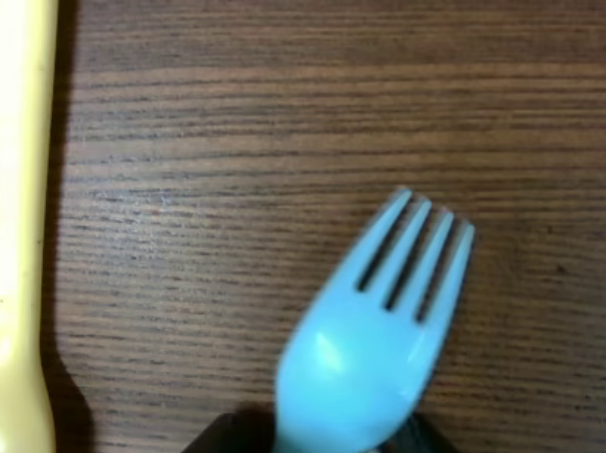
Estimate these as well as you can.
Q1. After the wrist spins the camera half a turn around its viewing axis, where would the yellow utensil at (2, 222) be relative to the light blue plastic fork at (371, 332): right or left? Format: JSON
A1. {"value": "right"}

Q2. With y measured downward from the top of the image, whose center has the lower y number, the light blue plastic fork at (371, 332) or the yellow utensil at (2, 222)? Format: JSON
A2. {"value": "the yellow utensil"}

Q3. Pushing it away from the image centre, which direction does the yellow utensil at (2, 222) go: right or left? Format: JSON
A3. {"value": "left"}

